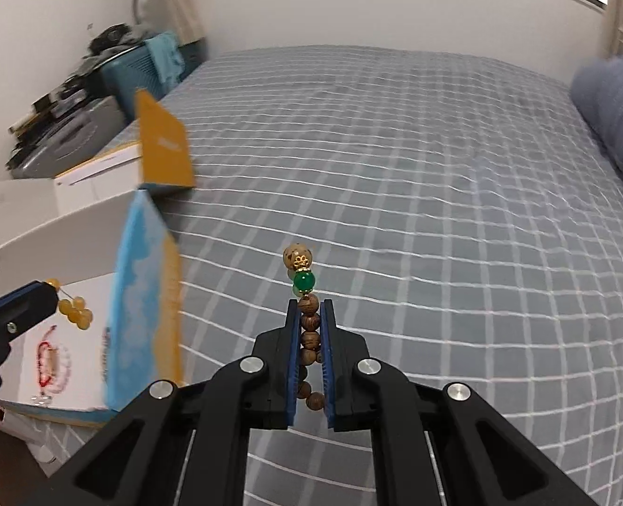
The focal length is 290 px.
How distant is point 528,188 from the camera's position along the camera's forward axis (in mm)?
401

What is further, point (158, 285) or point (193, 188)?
point (193, 188)

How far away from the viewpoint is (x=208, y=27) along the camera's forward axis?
0.94m

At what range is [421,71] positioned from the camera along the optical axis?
0.71m

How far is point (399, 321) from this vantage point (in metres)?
0.28

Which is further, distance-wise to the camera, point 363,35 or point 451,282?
point 363,35

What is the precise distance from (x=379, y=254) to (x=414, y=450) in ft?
0.99

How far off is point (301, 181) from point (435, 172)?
0.23 metres

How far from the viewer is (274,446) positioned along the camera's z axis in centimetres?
21.3

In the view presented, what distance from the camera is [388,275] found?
0.32 metres

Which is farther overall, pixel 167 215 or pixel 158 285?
pixel 167 215

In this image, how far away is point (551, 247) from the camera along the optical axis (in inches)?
12.13

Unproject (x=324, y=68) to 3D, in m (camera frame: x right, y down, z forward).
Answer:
(0.041, -0.585, 0.788)

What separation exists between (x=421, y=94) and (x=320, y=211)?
0.53m

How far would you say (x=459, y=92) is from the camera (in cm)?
64.1

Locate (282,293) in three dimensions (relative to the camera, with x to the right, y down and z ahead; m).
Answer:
(-0.032, 0.044, 0.315)

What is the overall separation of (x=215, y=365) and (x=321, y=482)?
15.2 cm

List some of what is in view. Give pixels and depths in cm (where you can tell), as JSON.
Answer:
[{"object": "open white box", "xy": [89, 363], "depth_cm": 26.7}, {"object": "brown wooden bead bracelet", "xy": [308, 329]}, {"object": "grey checked bed cover", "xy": [423, 214], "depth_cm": 37.9}, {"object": "cluttered bedside stand", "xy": [70, 120]}]
